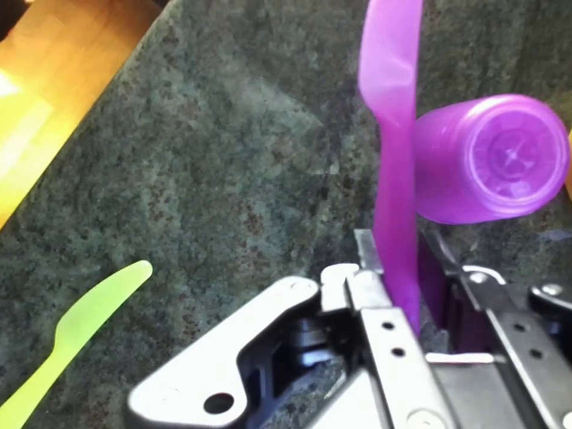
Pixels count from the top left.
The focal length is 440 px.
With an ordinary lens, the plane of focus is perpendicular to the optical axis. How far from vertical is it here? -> 86 deg
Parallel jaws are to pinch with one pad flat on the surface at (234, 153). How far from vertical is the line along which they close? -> 0 deg
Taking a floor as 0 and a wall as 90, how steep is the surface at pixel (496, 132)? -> 8 deg
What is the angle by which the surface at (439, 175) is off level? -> 80 deg
